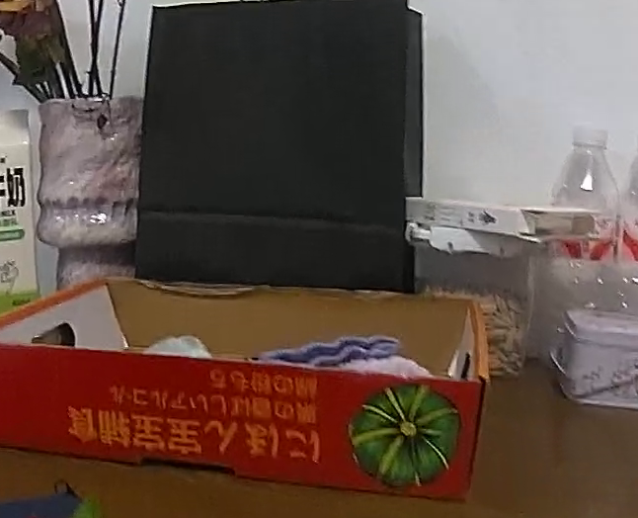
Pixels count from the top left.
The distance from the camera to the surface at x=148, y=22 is 79 cm.
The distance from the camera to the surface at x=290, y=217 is 65 cm.
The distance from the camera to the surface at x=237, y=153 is 66 cm.
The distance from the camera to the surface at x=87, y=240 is 70 cm.
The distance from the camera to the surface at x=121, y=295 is 65 cm.
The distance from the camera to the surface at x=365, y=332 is 61 cm.
